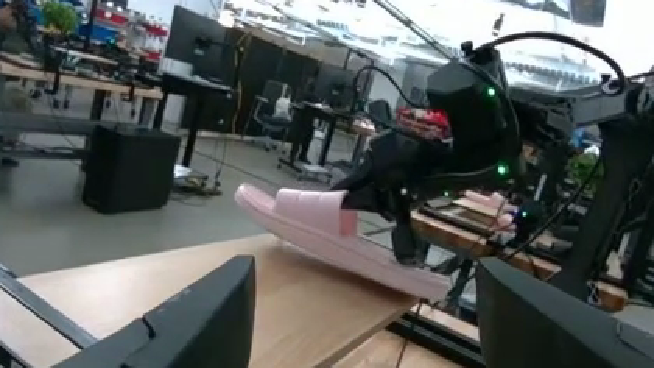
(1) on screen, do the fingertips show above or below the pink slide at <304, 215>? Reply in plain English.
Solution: In the picture, the fingertips are below the pink slide at <304, 215>.
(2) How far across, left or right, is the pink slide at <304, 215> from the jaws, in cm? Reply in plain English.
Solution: Lining my fingers up with the pink slide at <304, 215> takes a sideways move of 3.5 cm left.
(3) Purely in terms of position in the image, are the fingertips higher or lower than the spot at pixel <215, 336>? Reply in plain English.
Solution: In the image, the fingertips appear higher than the spot at pixel <215, 336>.
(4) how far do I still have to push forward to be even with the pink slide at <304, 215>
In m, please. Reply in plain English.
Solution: Looking down the gripper's axis, the fingertips are behind the pink slide at <304, 215> by 0.395 m.
